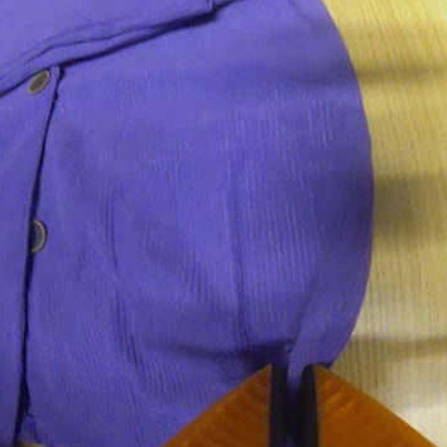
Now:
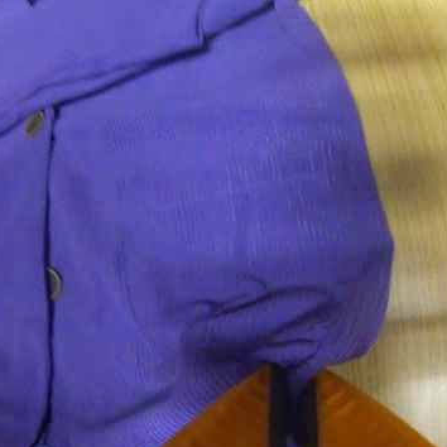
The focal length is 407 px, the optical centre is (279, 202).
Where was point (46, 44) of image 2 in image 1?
[57, 11]
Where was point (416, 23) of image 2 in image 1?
[417, 4]
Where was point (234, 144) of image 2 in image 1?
[234, 102]
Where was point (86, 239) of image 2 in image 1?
[76, 191]
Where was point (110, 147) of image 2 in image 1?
[111, 103]
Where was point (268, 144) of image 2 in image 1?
[267, 103]
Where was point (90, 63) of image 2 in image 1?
[99, 27]
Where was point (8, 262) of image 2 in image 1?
out of view
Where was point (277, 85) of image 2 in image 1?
[280, 51]
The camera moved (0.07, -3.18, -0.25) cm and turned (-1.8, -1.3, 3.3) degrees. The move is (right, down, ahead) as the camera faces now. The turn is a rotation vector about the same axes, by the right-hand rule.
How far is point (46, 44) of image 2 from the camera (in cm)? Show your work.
Match in image 1: (57, 11)
Lens distortion: too large to triangulate
Depth by eye ≈ 26.6 cm
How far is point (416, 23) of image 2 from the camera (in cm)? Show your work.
Match in image 1: (417, 4)
Lens distortion: too large to triangulate
Depth by eye ≈ 22.6 cm
